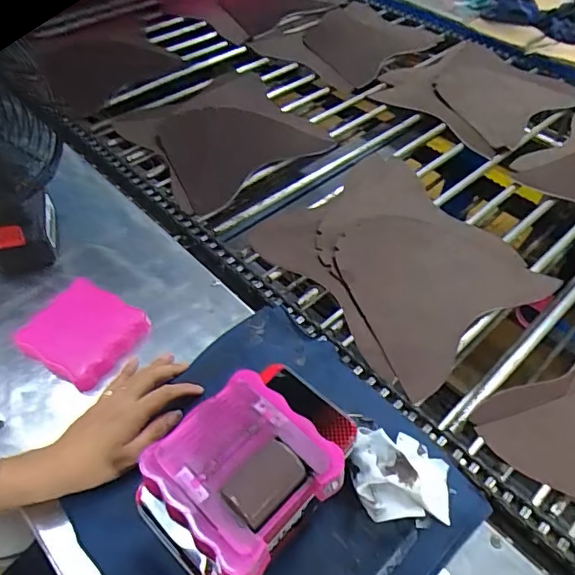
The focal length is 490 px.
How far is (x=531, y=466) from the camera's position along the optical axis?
0.487 meters

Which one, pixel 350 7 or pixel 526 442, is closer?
pixel 526 442

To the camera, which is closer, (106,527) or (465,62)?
(106,527)

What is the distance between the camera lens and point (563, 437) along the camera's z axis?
0.505m

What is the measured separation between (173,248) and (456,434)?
406 mm

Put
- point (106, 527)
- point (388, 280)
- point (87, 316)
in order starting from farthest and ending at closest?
point (388, 280) > point (87, 316) > point (106, 527)

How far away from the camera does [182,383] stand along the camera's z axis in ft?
1.603

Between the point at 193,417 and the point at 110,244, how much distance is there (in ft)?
1.171

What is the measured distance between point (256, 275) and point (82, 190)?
290 mm

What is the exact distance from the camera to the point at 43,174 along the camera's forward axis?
54.3 cm

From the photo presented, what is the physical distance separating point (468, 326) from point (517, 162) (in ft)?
1.190

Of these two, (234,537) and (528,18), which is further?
(528,18)

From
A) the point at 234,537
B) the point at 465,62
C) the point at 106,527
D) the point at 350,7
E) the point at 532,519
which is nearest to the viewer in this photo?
the point at 234,537

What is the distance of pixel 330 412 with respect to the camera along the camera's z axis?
40.2 centimetres

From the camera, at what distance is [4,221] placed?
568 millimetres

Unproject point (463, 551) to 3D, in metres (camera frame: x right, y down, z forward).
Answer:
(0.152, 0.229, 0.424)

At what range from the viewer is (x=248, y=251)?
0.666 metres

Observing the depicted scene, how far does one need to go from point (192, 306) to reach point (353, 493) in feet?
0.896

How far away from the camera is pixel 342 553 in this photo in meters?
0.414

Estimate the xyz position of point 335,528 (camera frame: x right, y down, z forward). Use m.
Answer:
(0.041, 0.208, 0.423)

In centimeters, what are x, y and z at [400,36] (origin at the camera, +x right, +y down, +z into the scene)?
(25.4, -56.3, 111.1)

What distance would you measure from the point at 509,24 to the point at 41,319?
112.5 cm

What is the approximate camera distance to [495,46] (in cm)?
104.8
